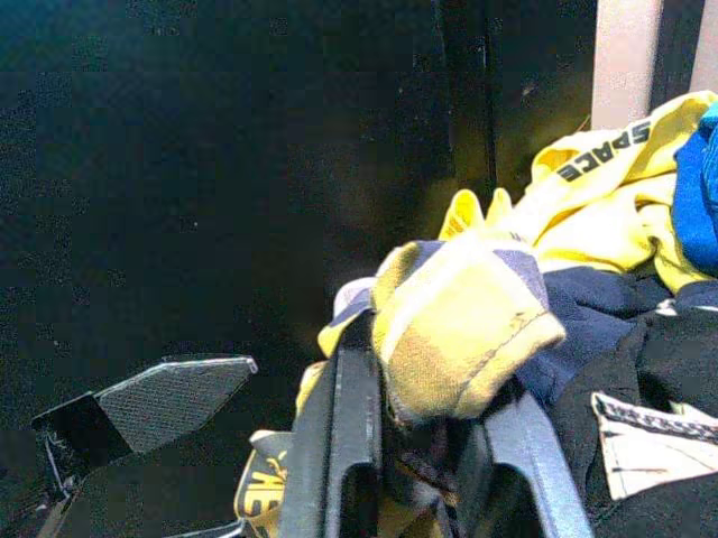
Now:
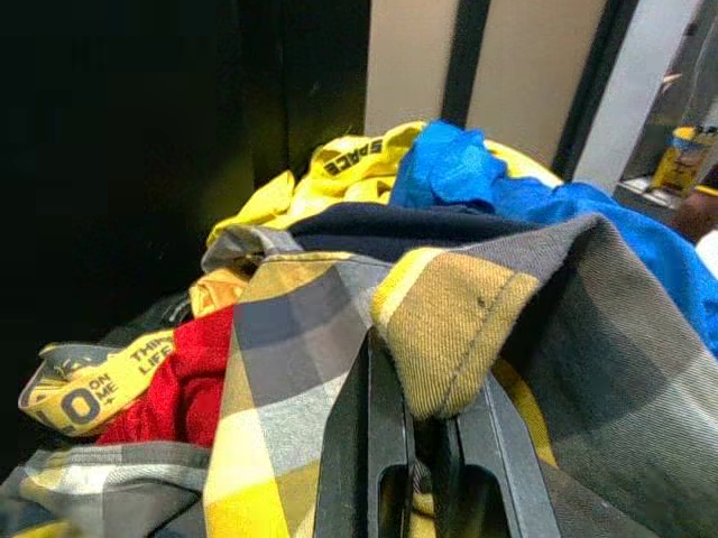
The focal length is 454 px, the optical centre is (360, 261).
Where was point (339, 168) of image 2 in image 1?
[581, 171]
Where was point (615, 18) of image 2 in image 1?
out of view
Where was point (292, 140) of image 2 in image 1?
[507, 148]
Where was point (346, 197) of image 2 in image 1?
[600, 207]
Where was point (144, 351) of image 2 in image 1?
hidden
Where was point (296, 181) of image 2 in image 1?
[515, 197]
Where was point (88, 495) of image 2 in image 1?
out of view
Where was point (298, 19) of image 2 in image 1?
out of view
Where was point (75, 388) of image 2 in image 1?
hidden
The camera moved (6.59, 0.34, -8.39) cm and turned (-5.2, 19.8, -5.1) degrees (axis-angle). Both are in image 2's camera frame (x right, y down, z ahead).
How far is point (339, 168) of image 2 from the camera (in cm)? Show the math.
Match in image 1: (581, 171)
Lens distortion: small
Without the rotation = (581, 171) rotated by (5.2, -19.8, 5.1) degrees = (419, 150)
Shift in x = 419 - 339 = 80 px
Pixels from centre = 419 - 360 = 59 px
Depth = (focal length * move right - pixels from centre * move ahead) / shift = (454 * 6.59 - 59 * (-8.39)) / 80 = (2991.86 - (-495.01)) / 80 = 3486.87 / 80 = 43.6 cm
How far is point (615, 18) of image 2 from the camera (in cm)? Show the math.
Match in image 1: out of view, so can't triangulate
Depth ~ 85.1 cm
